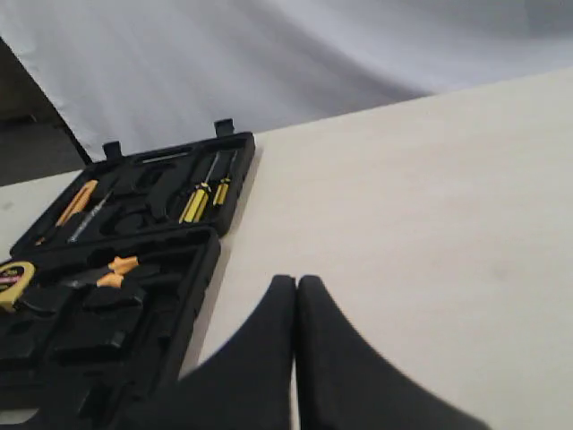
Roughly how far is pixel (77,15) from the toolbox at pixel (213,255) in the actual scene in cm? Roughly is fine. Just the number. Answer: 86
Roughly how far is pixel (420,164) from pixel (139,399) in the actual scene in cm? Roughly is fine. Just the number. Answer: 37
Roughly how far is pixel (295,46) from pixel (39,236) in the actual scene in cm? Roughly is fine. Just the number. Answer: 62
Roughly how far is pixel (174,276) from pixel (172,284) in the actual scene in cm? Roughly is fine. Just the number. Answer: 1
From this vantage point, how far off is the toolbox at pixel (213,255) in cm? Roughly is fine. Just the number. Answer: 44
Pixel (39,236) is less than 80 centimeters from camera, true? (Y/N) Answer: Y
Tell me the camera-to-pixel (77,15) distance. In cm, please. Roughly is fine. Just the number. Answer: 103
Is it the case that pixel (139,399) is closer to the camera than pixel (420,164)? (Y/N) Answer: Y
